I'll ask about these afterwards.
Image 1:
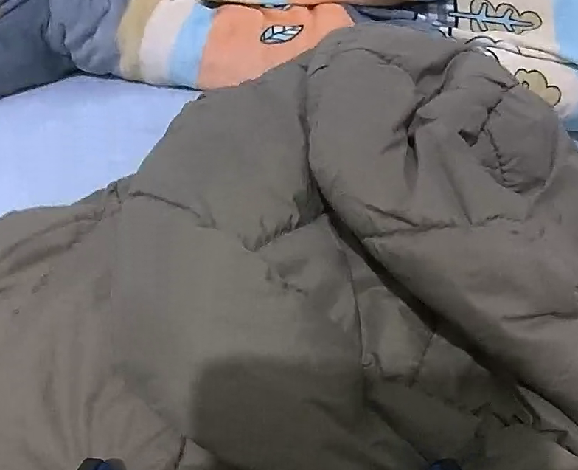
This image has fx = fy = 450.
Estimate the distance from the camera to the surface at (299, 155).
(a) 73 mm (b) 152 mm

b

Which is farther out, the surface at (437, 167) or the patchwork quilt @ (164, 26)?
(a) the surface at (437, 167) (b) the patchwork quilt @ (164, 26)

b

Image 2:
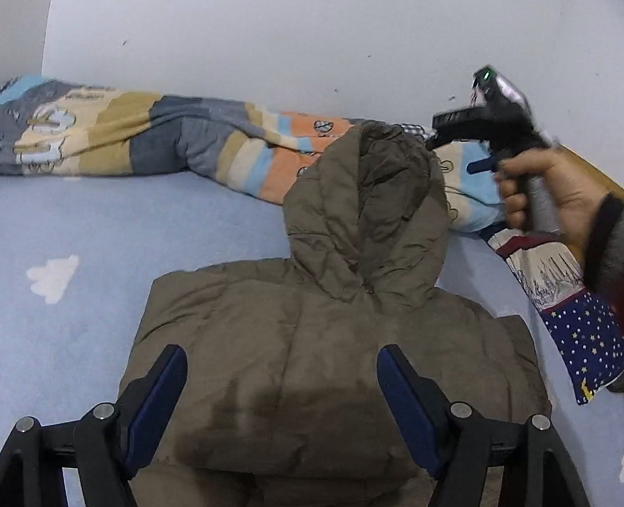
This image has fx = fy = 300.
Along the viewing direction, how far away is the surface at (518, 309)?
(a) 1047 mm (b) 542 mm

b

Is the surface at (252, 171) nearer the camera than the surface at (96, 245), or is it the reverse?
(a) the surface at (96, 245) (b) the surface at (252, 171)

a

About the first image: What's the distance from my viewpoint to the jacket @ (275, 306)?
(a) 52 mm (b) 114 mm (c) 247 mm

b

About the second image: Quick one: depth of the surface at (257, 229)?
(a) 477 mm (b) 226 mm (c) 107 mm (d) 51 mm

a

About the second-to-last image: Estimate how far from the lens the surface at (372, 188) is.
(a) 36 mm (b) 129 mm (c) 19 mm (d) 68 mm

b

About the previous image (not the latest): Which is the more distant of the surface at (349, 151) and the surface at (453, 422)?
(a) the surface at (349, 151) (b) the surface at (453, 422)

a

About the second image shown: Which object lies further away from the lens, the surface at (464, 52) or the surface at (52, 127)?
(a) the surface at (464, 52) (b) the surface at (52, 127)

a

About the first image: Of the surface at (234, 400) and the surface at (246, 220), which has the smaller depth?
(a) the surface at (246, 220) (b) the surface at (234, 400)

b

